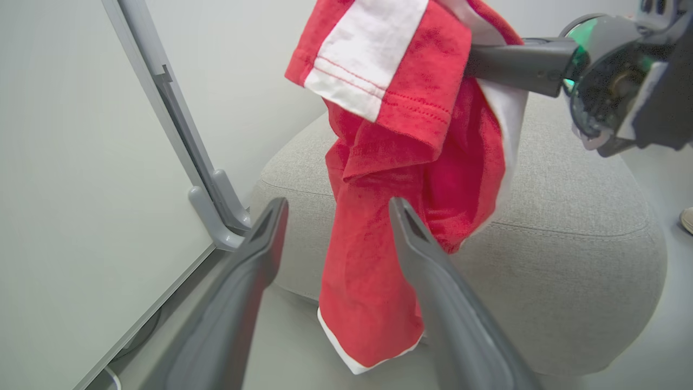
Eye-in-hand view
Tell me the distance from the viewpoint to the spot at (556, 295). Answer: 10.4 in
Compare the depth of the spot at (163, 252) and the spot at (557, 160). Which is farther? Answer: the spot at (163, 252)
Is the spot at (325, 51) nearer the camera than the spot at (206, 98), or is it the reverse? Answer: the spot at (325, 51)
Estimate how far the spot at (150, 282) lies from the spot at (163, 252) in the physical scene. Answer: 2.6 in
